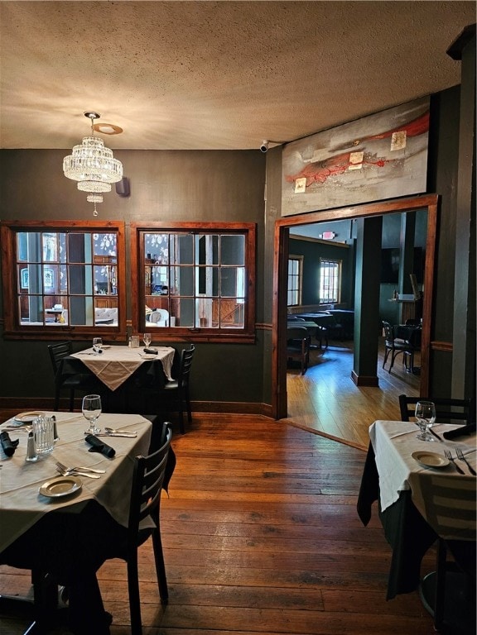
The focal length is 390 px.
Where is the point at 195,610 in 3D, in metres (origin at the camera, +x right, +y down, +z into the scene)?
(-0.20, 1.33, 1.76)

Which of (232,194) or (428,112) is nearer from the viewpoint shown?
(428,112)

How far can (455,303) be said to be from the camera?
8.77 feet

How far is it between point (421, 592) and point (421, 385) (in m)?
1.62

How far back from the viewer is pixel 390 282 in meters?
12.1

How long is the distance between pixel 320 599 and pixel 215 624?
51 cm

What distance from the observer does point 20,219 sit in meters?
4.46

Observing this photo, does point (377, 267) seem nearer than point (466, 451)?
No

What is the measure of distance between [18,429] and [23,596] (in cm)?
77

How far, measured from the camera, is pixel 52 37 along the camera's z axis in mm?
2406

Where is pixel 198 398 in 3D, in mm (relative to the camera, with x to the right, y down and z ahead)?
(-468, 950, 4516)

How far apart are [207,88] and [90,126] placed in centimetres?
144

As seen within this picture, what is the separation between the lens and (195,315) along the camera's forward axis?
4566mm

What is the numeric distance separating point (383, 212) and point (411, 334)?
3804 mm

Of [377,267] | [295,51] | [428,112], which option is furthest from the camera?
[377,267]

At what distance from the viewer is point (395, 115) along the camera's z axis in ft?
10.7

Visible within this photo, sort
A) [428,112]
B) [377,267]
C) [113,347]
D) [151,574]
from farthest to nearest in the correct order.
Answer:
[377,267]
[113,347]
[428,112]
[151,574]

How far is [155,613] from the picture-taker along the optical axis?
174 centimetres

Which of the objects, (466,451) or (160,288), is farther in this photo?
(160,288)

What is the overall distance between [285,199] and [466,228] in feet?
6.52

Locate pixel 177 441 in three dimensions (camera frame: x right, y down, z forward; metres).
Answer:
(-0.57, 1.18, 3.66)

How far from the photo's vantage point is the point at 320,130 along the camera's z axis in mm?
3770

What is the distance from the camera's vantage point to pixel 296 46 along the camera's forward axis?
2.47m
